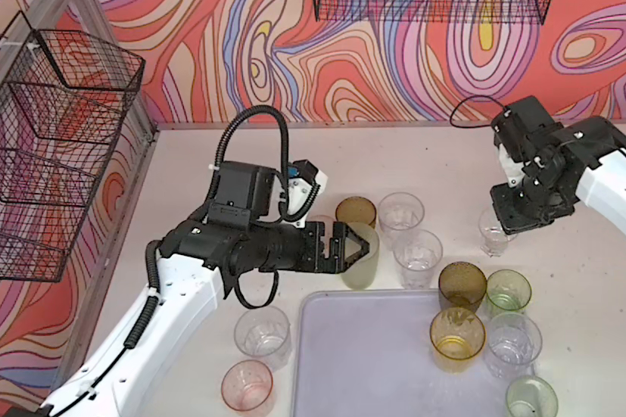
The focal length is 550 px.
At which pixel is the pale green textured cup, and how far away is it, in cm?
(531, 401), 84.7 cm
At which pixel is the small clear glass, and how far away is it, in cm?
(479, 406), 85.6 cm
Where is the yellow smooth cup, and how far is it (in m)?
(456, 335), 0.916 m
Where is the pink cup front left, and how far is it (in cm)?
(247, 387), 86.0 cm
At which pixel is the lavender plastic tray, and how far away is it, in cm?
(369, 382), 87.0 cm
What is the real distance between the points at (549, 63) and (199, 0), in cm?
70.8
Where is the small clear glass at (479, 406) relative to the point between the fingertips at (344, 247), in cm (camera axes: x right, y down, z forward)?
20.4, 25.0, 5.2
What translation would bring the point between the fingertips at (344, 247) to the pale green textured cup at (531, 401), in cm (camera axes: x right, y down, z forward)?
28.2, 24.0, 4.3
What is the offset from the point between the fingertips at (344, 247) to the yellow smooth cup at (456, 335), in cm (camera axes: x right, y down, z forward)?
17.6, 15.9, 11.2
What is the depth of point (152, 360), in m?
0.46
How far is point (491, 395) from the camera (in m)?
0.86
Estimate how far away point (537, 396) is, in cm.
84.5
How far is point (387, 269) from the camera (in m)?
0.99
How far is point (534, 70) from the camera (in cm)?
117.1
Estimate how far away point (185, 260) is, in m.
0.55
